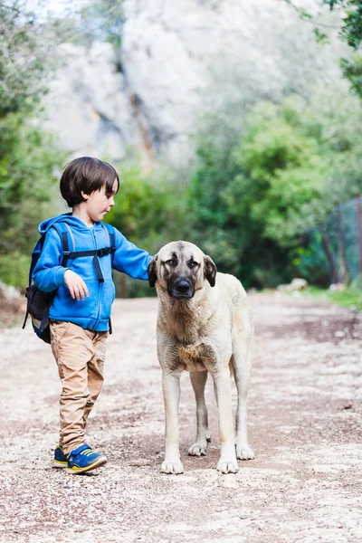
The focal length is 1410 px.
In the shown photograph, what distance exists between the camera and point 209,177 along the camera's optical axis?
6200cm

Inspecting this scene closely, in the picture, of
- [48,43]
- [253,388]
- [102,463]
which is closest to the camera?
[102,463]

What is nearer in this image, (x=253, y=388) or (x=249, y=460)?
(x=249, y=460)

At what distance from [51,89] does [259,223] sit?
32051mm

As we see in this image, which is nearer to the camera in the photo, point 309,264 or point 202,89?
point 309,264

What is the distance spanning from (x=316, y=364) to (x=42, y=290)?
27.4 feet

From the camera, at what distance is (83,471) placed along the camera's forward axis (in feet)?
25.5

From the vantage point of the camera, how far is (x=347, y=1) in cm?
1387

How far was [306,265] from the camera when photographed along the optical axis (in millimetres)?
48687

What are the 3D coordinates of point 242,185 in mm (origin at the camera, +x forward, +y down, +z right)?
(56062, -3401, 2465)

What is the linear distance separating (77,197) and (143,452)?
1715mm

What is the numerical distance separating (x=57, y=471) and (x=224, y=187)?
53435mm

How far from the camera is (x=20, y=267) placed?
37875 mm

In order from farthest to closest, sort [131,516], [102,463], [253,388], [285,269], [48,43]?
[285,269]
[48,43]
[253,388]
[102,463]
[131,516]

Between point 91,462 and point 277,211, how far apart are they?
4484 cm

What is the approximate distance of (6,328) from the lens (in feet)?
84.6

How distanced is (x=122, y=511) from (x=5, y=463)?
2160mm

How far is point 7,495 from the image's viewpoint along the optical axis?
7.07 meters

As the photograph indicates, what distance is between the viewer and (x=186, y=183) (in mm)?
79937

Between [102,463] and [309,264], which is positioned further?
[309,264]

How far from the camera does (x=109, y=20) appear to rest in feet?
59.9

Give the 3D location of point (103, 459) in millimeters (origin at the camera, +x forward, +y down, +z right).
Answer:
(7766, 1034, -426)

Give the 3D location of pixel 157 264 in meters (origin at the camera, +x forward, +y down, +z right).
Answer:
(8.20, -0.04, -0.14)
